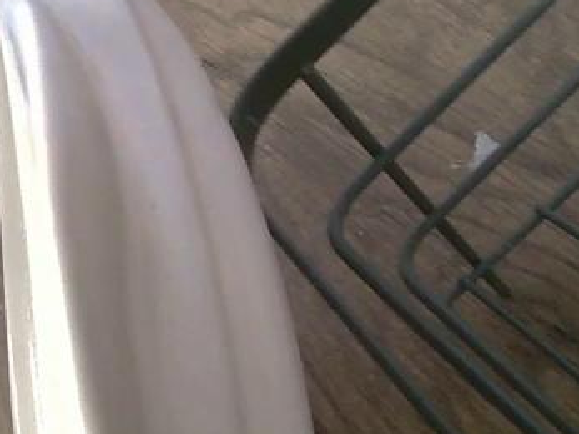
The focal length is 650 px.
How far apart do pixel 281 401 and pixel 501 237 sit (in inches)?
6.56

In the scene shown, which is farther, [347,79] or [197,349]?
[347,79]

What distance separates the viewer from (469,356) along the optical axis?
203 millimetres

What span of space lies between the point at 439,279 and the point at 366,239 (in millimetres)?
32

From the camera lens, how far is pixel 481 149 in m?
0.237

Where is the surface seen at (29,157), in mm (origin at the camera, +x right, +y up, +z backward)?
(-27, 6, -67)

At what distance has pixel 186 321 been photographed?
65 millimetres

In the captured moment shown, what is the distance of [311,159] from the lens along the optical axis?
0.267 metres

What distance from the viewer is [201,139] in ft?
0.252

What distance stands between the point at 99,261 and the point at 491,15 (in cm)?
23.6

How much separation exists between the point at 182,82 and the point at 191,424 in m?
0.042

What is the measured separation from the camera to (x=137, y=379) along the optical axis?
0.198 ft

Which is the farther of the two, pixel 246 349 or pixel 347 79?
pixel 347 79

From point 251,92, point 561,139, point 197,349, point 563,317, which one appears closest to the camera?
point 197,349

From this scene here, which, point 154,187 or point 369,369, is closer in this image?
point 154,187

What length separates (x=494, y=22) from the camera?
26.1 centimetres

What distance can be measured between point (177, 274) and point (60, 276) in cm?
1.2

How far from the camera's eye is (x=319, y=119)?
0.905 feet

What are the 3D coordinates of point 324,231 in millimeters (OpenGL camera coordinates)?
(13, -6, -248)

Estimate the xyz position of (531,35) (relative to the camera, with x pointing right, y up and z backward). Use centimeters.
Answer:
(8.7, 6.5, -25.1)

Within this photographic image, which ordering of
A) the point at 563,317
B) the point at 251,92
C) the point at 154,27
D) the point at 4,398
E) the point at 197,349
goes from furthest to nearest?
the point at 4,398
the point at 563,317
the point at 251,92
the point at 154,27
the point at 197,349

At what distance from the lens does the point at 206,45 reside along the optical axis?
13.00 inches
